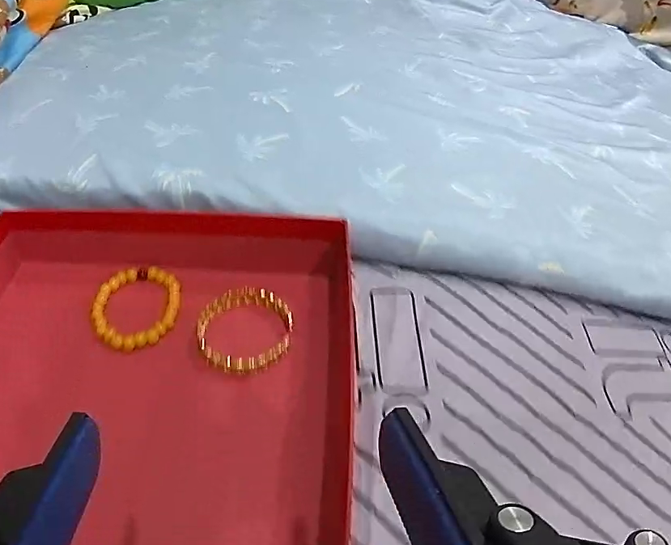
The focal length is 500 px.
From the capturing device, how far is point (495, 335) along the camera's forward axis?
1.014 ft

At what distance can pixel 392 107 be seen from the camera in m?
0.464

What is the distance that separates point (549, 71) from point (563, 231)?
1.307 ft

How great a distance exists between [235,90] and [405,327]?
0.989 ft

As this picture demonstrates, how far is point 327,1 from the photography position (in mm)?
765

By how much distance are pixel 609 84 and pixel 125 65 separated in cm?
68.7

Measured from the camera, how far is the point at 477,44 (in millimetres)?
669

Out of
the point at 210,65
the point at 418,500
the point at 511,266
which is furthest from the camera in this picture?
the point at 210,65

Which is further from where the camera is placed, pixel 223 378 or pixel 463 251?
pixel 463 251

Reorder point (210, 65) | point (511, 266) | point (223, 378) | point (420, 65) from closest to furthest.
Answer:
point (223, 378) < point (511, 266) < point (210, 65) < point (420, 65)

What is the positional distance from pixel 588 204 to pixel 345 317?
0.840 feet

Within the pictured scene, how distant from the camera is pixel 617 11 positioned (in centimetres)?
85.0

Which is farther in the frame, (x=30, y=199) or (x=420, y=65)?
(x=420, y=65)

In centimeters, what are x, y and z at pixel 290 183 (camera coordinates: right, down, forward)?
(-3.2, -6.5, 35.8)

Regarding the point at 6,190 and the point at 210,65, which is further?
the point at 210,65

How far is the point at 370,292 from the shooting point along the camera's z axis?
1.069 feet

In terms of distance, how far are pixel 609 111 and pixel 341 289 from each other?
1.633ft

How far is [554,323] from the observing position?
0.321 meters

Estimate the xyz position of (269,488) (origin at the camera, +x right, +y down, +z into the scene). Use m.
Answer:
(-0.029, 0.103, 0.223)

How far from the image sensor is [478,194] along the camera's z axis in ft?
1.218

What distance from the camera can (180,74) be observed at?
1.613 feet

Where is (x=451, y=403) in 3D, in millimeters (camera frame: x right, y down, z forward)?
(66, 71, 269)
